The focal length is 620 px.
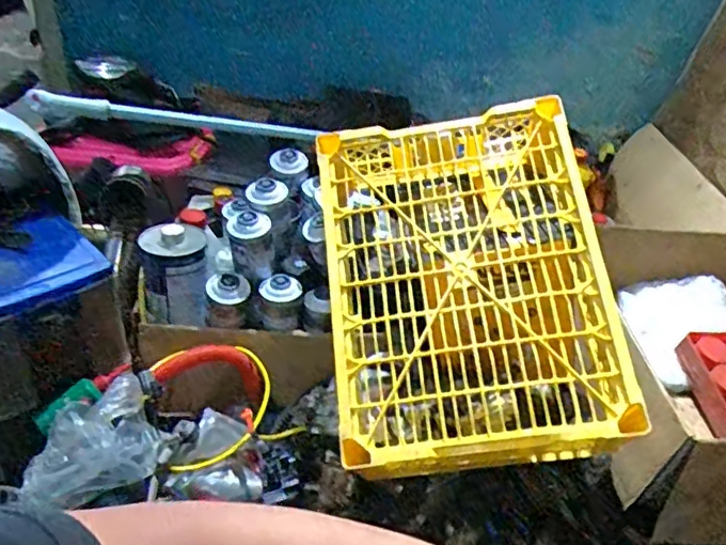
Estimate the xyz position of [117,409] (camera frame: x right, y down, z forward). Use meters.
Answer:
(-0.290, 0.163, 0.733)

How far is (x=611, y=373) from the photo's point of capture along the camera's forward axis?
0.646 m

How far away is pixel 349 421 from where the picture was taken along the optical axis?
0.663 m

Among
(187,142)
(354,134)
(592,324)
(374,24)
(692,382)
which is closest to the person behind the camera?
(592,324)

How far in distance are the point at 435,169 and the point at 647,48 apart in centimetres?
87.0

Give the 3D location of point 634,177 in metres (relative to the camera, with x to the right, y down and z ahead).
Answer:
(0.591, -0.206, 1.346)

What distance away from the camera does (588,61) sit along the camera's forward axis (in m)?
1.354

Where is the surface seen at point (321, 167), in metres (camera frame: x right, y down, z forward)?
(-0.050, -0.127, 0.746)

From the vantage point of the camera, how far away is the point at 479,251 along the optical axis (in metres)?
0.716

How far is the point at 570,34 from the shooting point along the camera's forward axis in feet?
4.268

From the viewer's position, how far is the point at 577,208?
71.2 cm

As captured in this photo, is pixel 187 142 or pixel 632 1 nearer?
pixel 187 142

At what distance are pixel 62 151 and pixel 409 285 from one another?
75.0 centimetres

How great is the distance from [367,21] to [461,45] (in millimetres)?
280

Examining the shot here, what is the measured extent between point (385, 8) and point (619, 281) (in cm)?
59.2

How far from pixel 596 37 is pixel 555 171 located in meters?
0.747

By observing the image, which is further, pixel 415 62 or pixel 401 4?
pixel 415 62

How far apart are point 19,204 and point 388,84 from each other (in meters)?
0.733

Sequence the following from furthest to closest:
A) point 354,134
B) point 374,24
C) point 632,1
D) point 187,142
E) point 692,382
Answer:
point 632,1 > point 187,142 > point 374,24 > point 692,382 > point 354,134

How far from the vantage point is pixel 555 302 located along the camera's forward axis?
676 millimetres

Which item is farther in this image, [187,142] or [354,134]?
[187,142]

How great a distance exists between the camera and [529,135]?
0.765 metres

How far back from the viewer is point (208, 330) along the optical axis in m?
0.905
